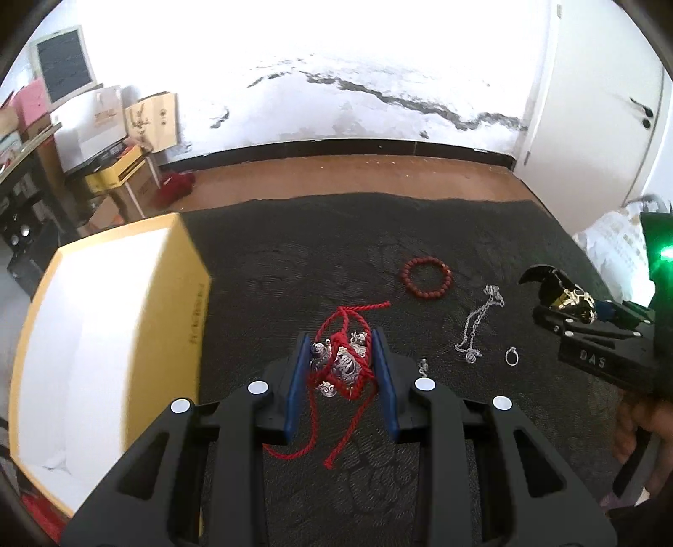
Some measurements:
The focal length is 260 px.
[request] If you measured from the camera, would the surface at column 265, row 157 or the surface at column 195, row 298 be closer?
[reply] the surface at column 195, row 298
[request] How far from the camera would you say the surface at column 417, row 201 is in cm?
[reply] 41.1 centimeters
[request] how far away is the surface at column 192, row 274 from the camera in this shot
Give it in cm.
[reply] 24.8 centimeters
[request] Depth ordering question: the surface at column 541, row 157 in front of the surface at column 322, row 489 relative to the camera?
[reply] no
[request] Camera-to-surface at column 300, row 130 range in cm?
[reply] 132.0 centimeters
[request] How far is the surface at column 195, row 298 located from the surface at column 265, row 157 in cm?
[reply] 140.7 centimeters
